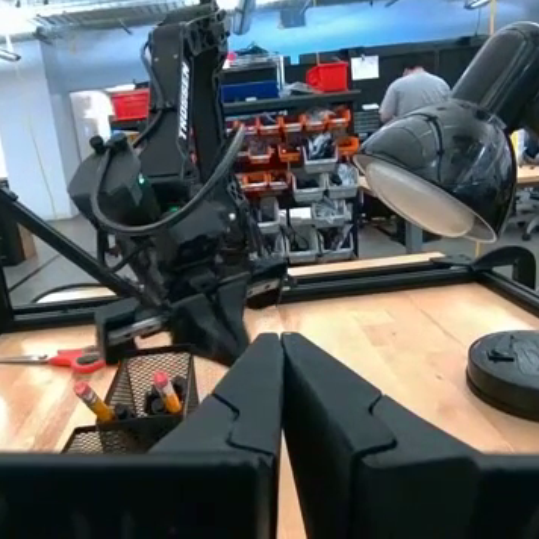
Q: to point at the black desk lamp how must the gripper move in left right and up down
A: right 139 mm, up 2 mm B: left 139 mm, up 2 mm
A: A
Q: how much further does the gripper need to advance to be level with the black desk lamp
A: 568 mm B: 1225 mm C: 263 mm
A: C
